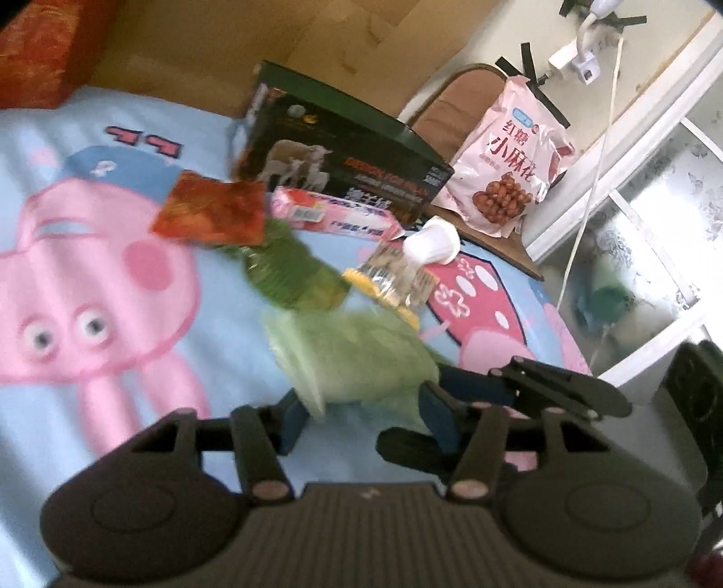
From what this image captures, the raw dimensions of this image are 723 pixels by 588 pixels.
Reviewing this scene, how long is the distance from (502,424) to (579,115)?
671 millimetres

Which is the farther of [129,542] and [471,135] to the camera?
[471,135]

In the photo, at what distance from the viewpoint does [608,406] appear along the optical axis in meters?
0.157

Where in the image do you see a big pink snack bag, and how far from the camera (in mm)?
(511,172), 421 mm

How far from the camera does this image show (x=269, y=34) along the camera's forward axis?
27.3 cm

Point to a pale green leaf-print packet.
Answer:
(352, 357)

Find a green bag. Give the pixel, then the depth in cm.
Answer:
(289,271), 20.0 cm

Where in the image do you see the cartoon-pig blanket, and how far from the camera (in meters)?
[112,271], 0.134 meters

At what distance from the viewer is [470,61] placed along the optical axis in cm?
36.5

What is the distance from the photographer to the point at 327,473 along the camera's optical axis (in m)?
0.145

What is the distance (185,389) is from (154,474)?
0.264 ft

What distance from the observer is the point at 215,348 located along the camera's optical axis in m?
0.151

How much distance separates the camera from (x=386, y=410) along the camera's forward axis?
7.41 inches

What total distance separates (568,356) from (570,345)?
0.044 m

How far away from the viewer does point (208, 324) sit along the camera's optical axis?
155 millimetres

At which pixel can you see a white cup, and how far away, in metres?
(431, 244), 0.303 metres

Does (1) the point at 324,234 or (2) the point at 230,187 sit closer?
(2) the point at 230,187

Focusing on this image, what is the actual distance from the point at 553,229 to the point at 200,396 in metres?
0.755

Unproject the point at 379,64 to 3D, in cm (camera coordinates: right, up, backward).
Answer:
(1.2, 31.1, -34.4)

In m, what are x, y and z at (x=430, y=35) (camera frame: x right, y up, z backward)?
(0.076, 0.341, -0.309)

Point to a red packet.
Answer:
[213, 207]

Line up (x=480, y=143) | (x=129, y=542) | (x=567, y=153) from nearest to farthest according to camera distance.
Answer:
(x=129, y=542), (x=480, y=143), (x=567, y=153)

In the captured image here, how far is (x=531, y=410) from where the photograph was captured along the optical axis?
0.172 meters
